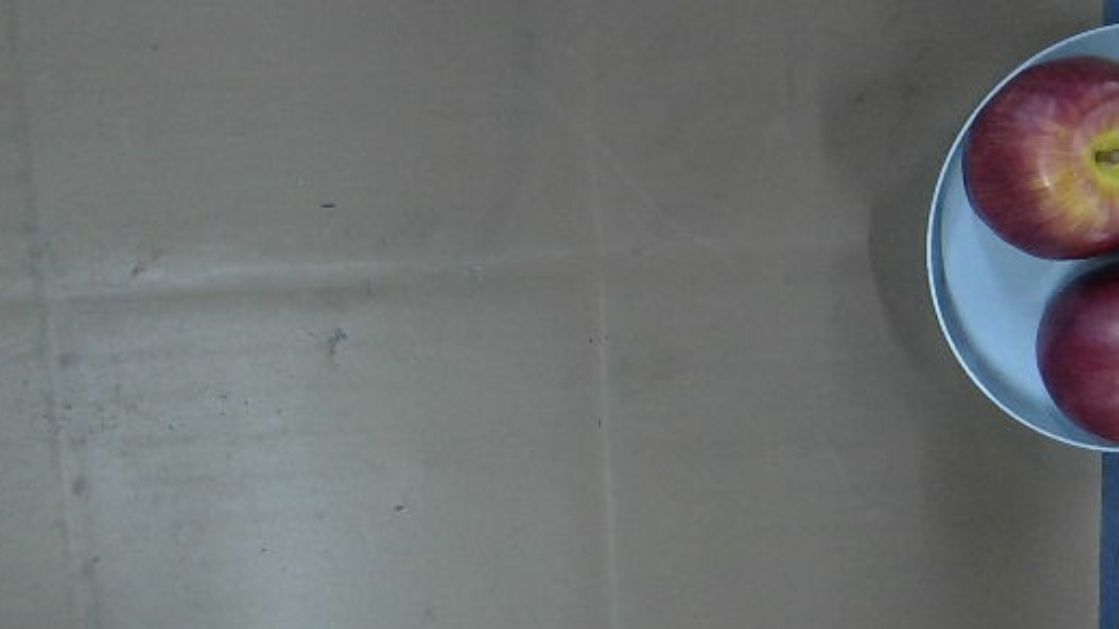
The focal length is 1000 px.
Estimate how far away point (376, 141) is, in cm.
44.3
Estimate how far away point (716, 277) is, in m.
0.45
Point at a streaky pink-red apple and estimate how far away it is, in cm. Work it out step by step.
Pixel: (1079, 152)
Opposite edges: (1076, 57), (1076, 258)
Apparent span = 258 - 57 = 201 px
Real span ≈ 7.7 cm
Depth = focal length · real span / apparent span = 1000 · 7.7 / 201 = 38.3 cm
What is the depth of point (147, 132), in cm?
44.3
